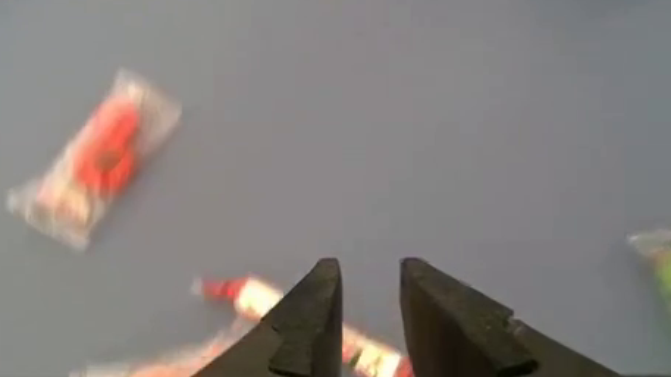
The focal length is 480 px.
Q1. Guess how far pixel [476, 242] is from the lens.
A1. 18.5cm

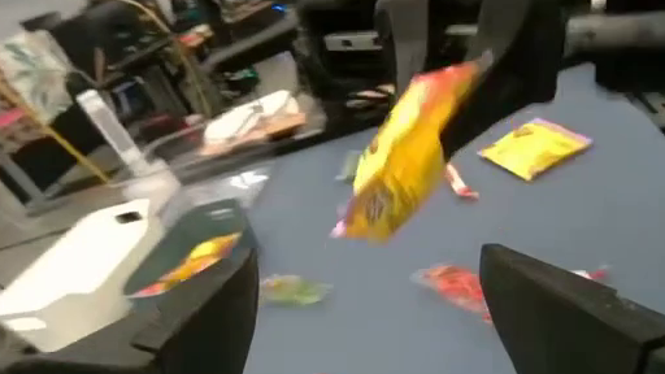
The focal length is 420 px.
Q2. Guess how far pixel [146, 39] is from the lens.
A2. 424.1cm

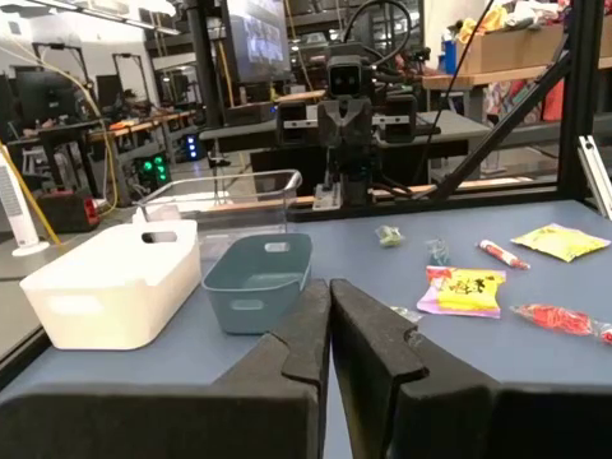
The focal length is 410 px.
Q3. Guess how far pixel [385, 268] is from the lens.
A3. 53.9cm

